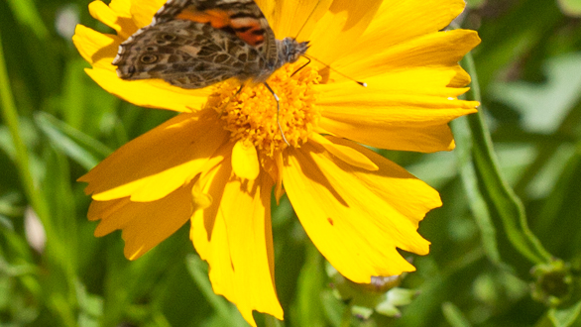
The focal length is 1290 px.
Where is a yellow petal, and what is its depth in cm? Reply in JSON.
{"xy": [359, 209], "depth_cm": 19.6}
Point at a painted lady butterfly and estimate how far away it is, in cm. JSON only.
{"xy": [206, 36], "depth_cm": 19.2}
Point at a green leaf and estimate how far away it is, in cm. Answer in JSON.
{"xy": [502, 195], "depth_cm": 20.5}
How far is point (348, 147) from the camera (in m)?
0.200
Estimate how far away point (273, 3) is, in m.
0.207
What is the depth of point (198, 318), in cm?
26.2
